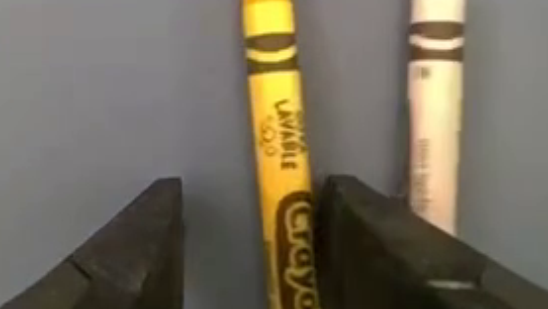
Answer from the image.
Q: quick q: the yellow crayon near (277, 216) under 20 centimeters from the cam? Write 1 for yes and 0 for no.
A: 1
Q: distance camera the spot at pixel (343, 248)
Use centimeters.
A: About 10.1 centimeters.
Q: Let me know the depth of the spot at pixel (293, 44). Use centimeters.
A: About 10.7 centimeters.
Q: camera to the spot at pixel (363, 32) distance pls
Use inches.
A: 4.5 inches, roughly.
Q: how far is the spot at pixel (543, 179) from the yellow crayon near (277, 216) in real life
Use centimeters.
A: About 4.7 centimeters.
